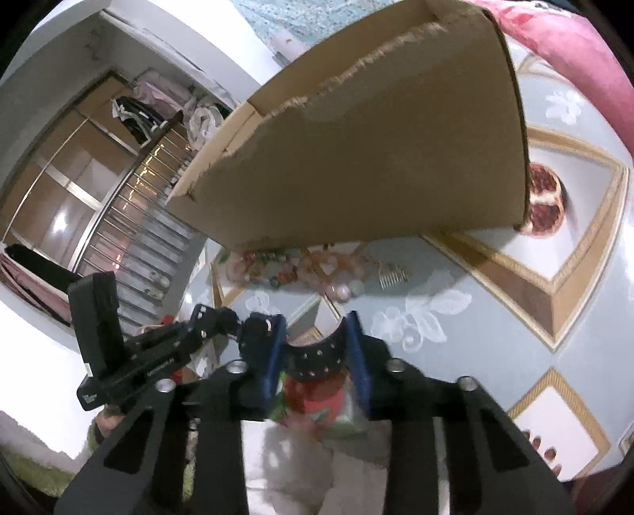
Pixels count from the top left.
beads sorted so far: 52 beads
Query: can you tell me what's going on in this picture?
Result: a black gripper is reaching over a table with a patterned cover, where a cardboard box sits next to some beaded jewellery, with a railing and hanging clothes off to the side.
Query: How far is the spot at pixel x=430, y=349 from me, looking through this camera, in millimetres?
Result: 110
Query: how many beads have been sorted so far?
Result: 52 beads have been sorted so far.
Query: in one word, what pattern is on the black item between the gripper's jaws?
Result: dots
Query: In this picture, how far from the camera is the spot at pixel x=291, y=203, in millimetres?
Result: 158
Query: Need depth of the small gold hair comb at pixel x=392, y=273 from the camera. Report lengths in millimetres.
Result: 149
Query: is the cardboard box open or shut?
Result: open at the top
Query: What's the camera's distance to the spot at pixel x=116, y=223, in millimetres?
Result: 1831
